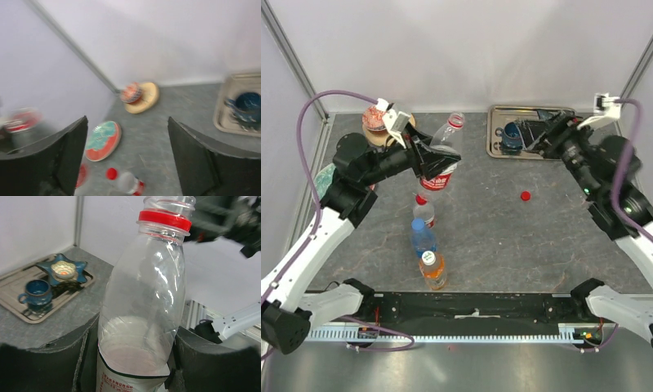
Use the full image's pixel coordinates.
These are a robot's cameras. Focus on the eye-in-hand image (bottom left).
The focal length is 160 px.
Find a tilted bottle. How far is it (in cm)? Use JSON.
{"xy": [142, 298], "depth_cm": 8.6}
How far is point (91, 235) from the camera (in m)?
0.873
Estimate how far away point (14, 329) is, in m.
0.483
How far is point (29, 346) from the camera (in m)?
0.464
